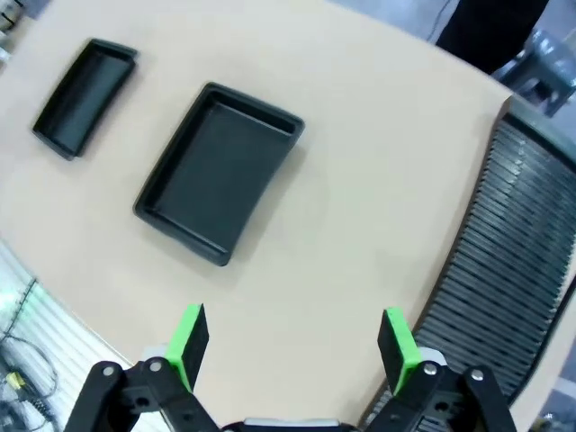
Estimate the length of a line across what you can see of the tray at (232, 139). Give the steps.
Real size ≈ 18.8 cm
Edge pixels: (177, 239), (256, 99)
Size in pixels = √((256 - 177)² + (239 - 99)²) = 161 px
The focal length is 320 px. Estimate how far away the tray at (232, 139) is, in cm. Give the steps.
Depth = focal length × real size / size in pixels = 320 × 18.8 / 161 = 37.4 cm
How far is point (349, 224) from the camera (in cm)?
36.8
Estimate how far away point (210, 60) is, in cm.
41.1
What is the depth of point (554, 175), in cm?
33.2
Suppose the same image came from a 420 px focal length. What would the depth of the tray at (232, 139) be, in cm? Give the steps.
Depth = focal length × real size / size in pixels = 420 × 18.8 / 161 = 49.0 cm
